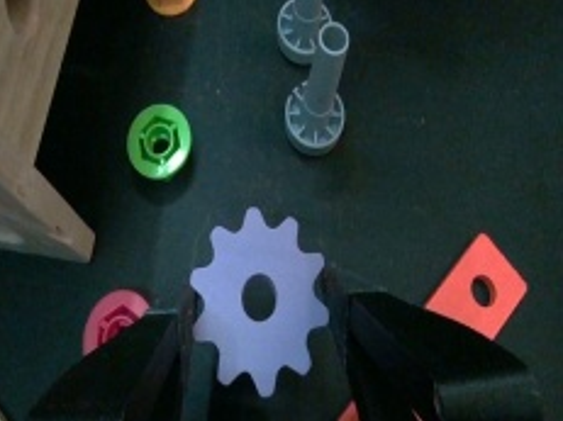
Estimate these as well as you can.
grip width for the green nut near [159, 139] (mm)	34
